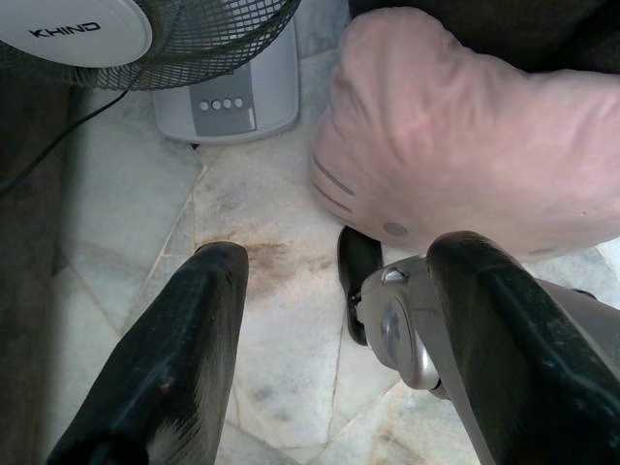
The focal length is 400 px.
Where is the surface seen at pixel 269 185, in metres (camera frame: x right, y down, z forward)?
(-0.068, -0.069, 0.631)

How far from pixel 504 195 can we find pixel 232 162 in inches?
16.43

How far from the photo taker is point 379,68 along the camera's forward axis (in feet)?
1.101

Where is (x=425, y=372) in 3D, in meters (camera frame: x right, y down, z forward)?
(0.067, 0.085, 0.231)

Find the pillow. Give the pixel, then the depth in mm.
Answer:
(456, 135), 339 mm

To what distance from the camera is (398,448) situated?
0.605 meters

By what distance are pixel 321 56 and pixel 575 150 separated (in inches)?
15.85

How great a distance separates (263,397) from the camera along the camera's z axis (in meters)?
0.621

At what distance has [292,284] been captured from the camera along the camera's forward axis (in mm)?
628

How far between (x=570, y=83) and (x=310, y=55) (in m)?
0.386

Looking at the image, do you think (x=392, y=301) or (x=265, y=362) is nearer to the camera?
(x=392, y=301)

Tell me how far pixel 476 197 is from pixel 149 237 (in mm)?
507

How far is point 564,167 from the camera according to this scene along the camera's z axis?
0.337 metres

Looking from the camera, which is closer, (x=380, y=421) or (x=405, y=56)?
(x=405, y=56)

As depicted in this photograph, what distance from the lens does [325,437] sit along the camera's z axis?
613 mm

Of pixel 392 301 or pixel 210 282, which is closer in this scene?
pixel 210 282

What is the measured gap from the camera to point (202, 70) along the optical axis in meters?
0.332

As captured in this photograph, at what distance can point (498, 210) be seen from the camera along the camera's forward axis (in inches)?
15.03
